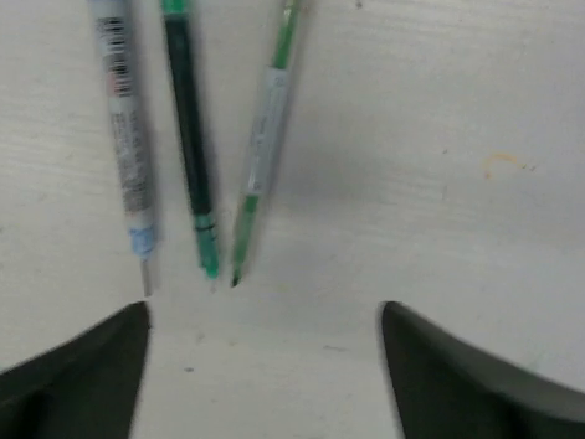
Q: How far is the surface at [518, 324] from the surface at [534, 84], in cm? Round it.
A: 11 cm
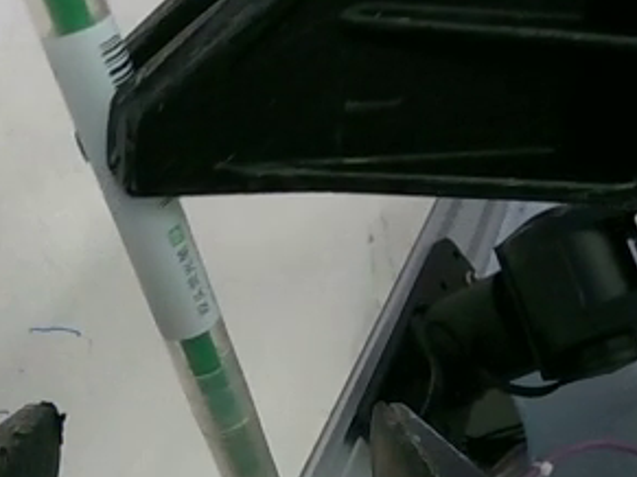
Q: How far is the surface at [294, 403] from the surface at [535, 25], in cm? Round it.
A: 33 cm
